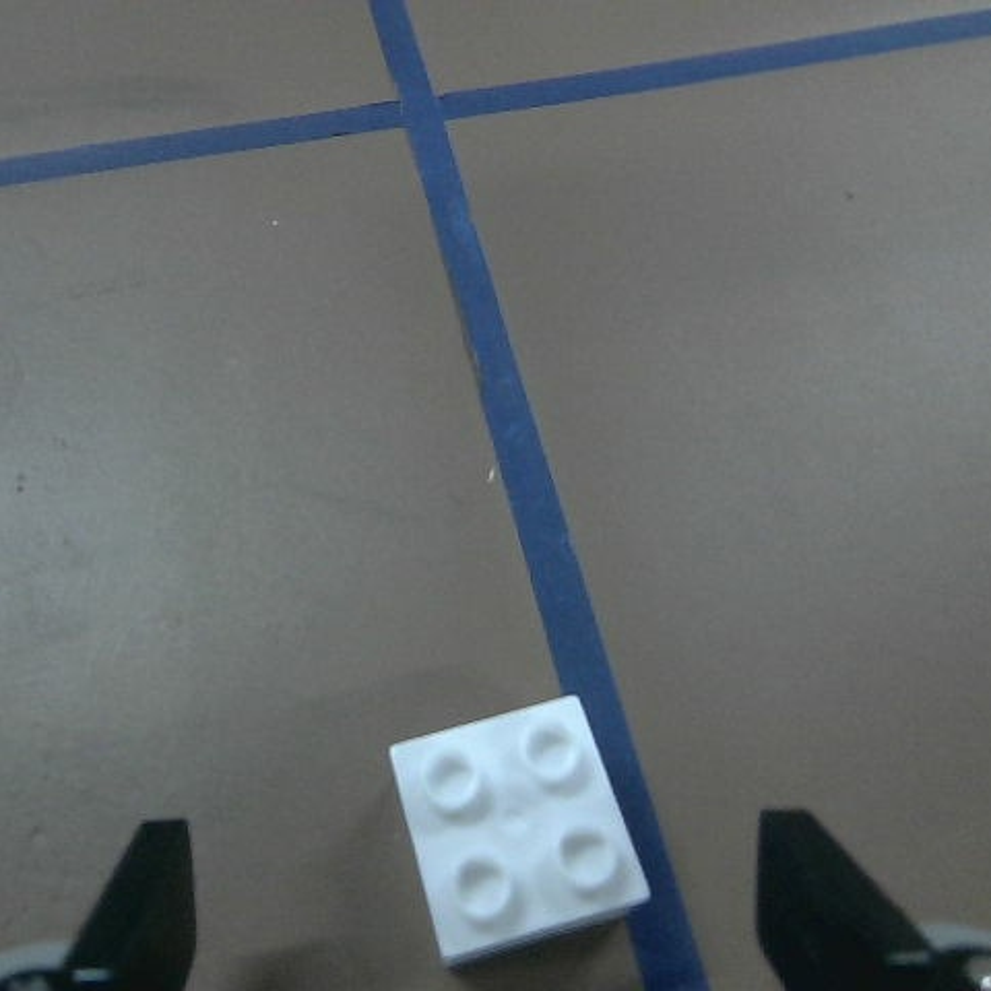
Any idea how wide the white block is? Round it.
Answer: 3 cm
